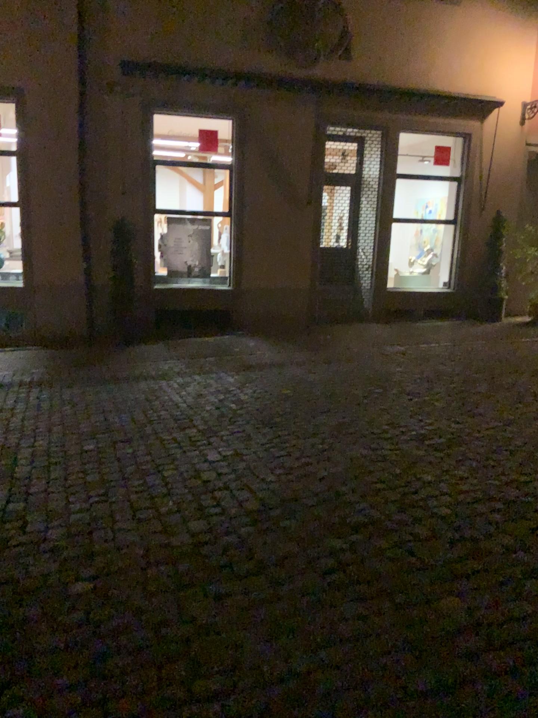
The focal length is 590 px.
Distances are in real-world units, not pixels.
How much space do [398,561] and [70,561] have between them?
1.66 meters

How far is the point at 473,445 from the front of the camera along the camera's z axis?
4691 millimetres

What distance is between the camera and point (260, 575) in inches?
113

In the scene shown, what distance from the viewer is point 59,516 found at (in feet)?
11.7

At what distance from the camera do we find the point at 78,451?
472cm

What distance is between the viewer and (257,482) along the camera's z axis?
13.3 ft

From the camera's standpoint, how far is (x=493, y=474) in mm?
4094

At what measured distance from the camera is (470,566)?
114 inches

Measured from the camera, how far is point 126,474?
4.25 meters

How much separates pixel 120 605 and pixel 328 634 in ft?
3.05

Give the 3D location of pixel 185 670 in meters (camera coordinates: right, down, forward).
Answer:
(-0.31, 1.19, 2.22)

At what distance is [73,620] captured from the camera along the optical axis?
2547mm

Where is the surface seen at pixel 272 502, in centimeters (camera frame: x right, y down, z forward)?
(2, 95, 373)

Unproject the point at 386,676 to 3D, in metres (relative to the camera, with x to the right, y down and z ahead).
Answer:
(0.43, 1.18, 2.17)

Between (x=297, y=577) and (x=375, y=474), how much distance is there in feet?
4.89
